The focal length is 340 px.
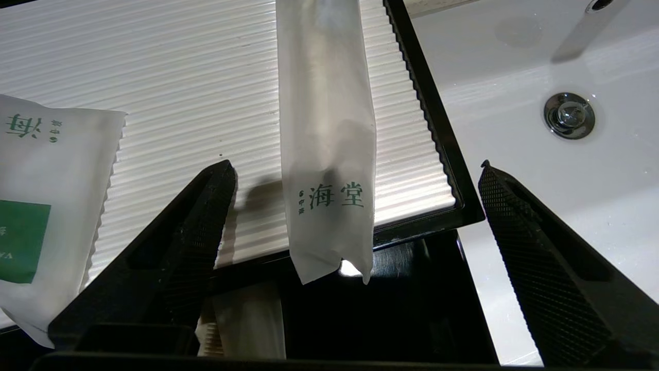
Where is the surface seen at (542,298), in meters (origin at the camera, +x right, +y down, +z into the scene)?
(0.053, 0.027, 0.084)

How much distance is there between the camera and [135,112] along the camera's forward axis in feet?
0.473

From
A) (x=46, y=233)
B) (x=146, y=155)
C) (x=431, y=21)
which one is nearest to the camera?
(x=46, y=233)

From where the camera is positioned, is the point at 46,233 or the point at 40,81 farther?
the point at 40,81

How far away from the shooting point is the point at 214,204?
0.325 feet

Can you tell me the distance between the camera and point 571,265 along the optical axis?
8.1 centimetres

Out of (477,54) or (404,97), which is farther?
(477,54)

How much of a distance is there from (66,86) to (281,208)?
113 mm

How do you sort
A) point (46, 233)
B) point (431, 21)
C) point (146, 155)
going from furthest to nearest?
point (431, 21) → point (146, 155) → point (46, 233)

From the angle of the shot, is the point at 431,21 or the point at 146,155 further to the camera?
the point at 431,21

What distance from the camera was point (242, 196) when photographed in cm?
13.4

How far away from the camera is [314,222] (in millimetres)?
112

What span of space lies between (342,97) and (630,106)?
15.04 inches

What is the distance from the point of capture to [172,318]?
7.5 centimetres

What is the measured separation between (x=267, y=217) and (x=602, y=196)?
13.71 inches

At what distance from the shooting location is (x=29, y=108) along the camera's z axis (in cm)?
12.0

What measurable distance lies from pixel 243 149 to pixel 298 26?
0.196 feet

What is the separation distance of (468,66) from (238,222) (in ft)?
1.002

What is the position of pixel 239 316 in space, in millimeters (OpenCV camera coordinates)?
(-42, 58, 154)

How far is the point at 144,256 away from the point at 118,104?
0.098 m

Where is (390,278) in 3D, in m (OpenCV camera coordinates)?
(0.031, 0.047, 0.176)

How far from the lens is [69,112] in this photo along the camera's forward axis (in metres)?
0.128

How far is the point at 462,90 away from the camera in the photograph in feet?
1.143
